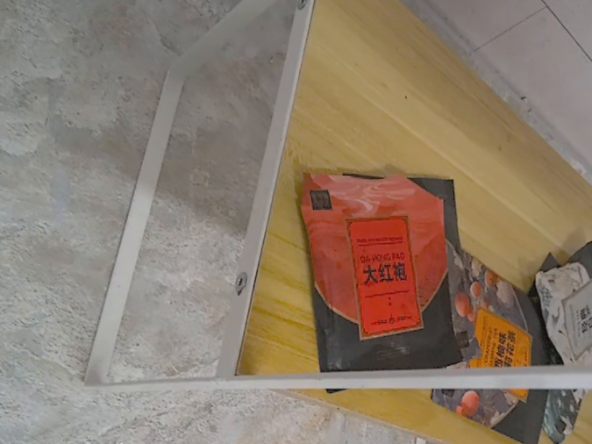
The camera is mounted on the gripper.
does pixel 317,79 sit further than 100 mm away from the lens Yep
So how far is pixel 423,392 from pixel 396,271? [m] About 0.060 m.
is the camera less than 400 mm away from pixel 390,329 Yep
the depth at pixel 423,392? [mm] 273 mm from the camera.
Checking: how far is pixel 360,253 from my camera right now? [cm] 25.4 cm.
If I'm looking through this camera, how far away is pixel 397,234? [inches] 10.5 in.
